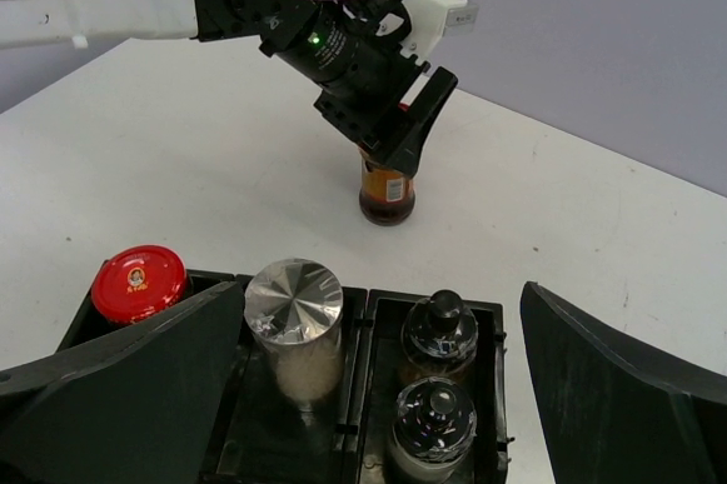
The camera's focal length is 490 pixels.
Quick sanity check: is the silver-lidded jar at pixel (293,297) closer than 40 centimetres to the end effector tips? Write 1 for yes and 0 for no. 1
